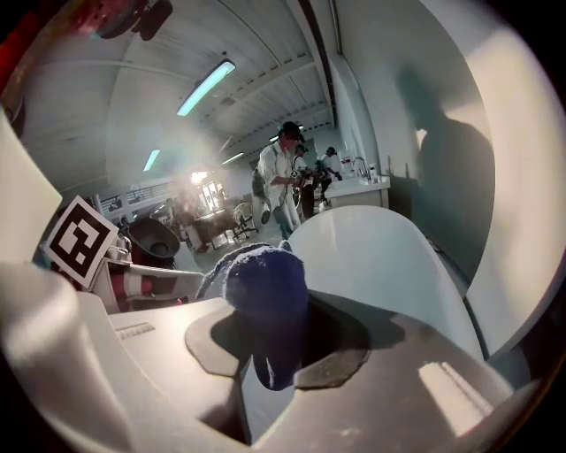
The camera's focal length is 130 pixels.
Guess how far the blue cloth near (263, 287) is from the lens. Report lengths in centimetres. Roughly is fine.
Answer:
7 centimetres.
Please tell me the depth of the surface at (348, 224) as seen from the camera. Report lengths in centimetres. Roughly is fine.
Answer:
83 centimetres.
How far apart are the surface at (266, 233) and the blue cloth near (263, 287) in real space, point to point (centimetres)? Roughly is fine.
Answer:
301 centimetres.
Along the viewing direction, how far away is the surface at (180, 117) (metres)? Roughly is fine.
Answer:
1.78 metres.
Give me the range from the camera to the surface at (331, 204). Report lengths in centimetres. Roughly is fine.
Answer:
111 centimetres.
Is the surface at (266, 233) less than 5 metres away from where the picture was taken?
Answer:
Yes.
